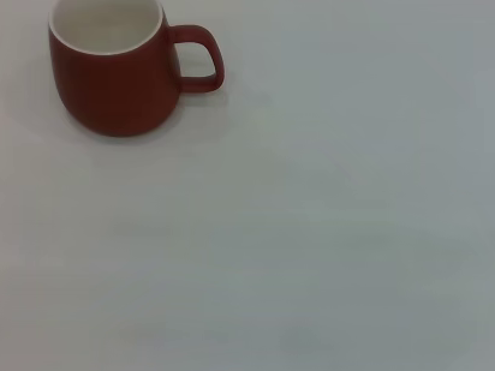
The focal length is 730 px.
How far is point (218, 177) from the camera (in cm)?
53.8
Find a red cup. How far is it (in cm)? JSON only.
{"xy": [115, 61], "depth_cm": 48.5}
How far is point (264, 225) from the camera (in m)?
0.519
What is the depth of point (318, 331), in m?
0.480
